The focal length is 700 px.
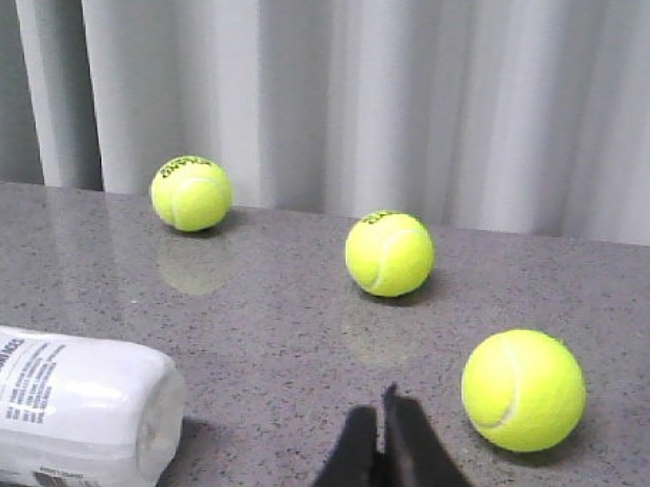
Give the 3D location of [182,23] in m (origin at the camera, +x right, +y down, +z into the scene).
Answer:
(-0.132, -0.205, 0.677)

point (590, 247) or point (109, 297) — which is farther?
point (590, 247)

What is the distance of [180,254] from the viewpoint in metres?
0.609

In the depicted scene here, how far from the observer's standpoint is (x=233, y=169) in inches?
27.69

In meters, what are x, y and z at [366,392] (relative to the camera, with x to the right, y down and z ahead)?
(0.026, 0.093, 0.435)

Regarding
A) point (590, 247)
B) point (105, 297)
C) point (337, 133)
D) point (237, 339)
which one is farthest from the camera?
point (337, 133)

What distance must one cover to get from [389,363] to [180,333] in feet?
0.482

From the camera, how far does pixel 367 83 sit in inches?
25.50

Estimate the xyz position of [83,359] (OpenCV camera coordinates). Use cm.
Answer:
(-11.3, 5.5, 34.0)

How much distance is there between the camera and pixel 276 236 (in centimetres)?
64.7

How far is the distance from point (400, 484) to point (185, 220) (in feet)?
1.802

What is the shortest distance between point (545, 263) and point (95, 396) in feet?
1.360

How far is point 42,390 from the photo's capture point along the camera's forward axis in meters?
0.329

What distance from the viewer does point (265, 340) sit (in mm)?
487

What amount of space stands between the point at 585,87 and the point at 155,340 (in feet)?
1.419

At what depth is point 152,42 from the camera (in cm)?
67.9

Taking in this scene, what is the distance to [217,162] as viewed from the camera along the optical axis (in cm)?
71.1

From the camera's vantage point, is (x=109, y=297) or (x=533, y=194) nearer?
(x=109, y=297)

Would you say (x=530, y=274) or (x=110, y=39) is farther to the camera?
(x=110, y=39)

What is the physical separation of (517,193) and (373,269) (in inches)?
8.48

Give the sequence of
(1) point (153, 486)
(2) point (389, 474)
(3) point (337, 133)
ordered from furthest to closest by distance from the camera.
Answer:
(3) point (337, 133)
(1) point (153, 486)
(2) point (389, 474)

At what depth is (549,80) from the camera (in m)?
0.610

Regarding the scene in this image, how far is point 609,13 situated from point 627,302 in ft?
0.824
